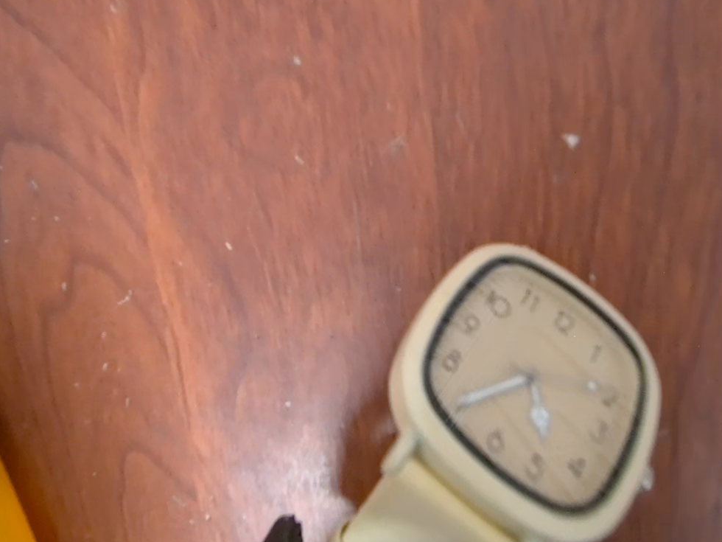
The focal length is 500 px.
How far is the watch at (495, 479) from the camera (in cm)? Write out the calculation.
Real size: about 2.8 cm
Endpoints: (395, 441), (617, 525)
Apparent size = sqrt((617 - 395)^2 + (525 - 441)^2) = 237 px
Distance from the camera = focal length * real size / apparent size = 500 * 2.8 / 237 = 5.9 cm
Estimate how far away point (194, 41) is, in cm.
9.3
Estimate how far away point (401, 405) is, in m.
0.065
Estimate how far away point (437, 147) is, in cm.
8.2
